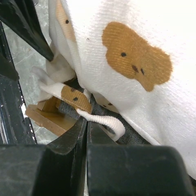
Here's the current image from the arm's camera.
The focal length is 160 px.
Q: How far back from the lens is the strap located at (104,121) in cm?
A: About 11.7 cm
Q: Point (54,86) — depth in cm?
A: About 13.9 cm
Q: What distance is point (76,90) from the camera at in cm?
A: About 12.8 cm
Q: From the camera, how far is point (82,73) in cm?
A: About 10.9 cm
